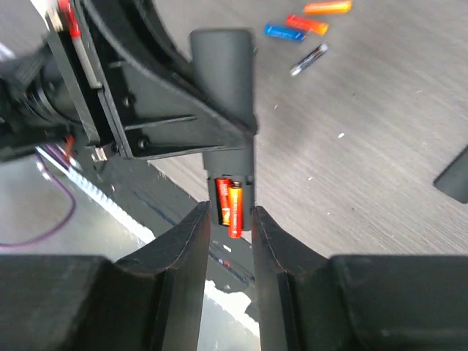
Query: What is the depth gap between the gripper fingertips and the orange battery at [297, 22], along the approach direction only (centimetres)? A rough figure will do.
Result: 22 centimetres
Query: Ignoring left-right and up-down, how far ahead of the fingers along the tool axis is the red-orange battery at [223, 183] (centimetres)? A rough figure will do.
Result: 5 centimetres
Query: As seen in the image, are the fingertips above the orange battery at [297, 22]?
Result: no
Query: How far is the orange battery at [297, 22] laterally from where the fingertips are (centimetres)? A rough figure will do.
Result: 7 centimetres to the right
